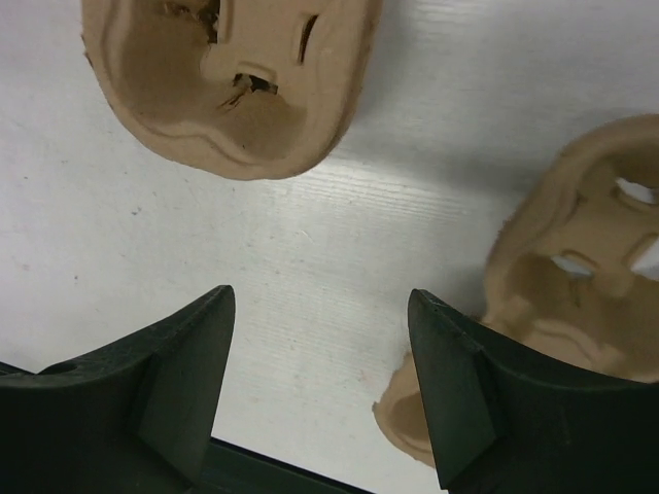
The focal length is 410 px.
Estimate the straight-line distance from the gripper tips to the brown pulp cup carrier @ (241,90). Reply in plain English.
Answer:
Straight-line range from the fingertips to the brown pulp cup carrier @ (241,90): 10.2 centimetres.
